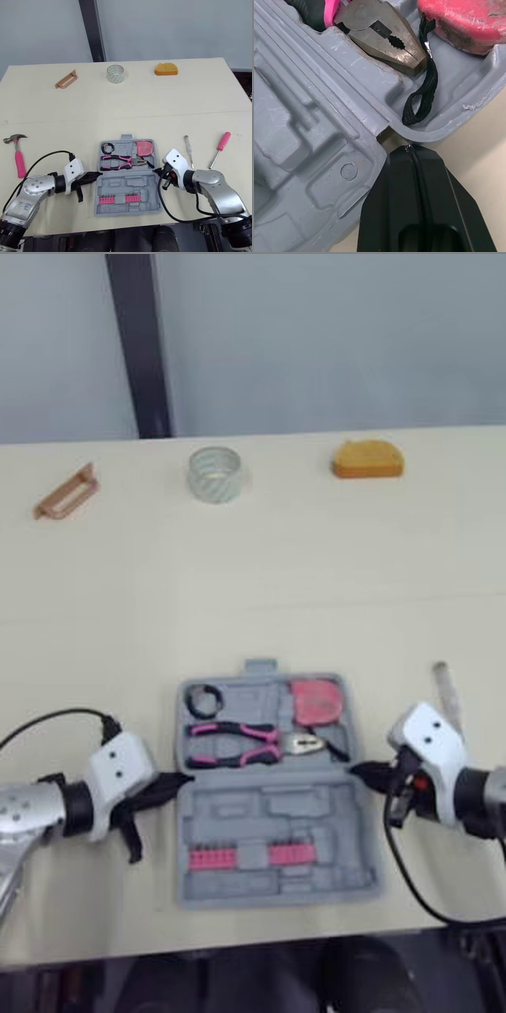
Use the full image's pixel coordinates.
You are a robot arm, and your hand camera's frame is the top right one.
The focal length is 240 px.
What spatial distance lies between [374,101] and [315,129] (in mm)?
31

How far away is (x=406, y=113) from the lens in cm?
10.1

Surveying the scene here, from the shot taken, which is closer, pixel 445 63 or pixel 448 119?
pixel 448 119

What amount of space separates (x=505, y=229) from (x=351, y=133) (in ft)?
0.247

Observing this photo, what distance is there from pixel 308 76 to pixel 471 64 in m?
0.080

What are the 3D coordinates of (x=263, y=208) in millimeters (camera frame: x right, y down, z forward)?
(-53, 38, 107)

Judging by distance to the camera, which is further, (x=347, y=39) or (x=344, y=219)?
(x=347, y=39)

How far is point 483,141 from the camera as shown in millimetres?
108

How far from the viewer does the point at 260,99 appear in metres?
0.120

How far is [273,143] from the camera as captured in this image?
0.359ft

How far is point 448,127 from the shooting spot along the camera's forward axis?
3.70 inches

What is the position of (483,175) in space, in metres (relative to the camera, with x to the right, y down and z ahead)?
(0.046, 0.022, 0.103)

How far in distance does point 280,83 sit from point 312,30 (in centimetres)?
3.4

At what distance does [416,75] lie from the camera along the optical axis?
11.5 centimetres

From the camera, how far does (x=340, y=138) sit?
0.368 ft

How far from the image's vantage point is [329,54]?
0.122 metres
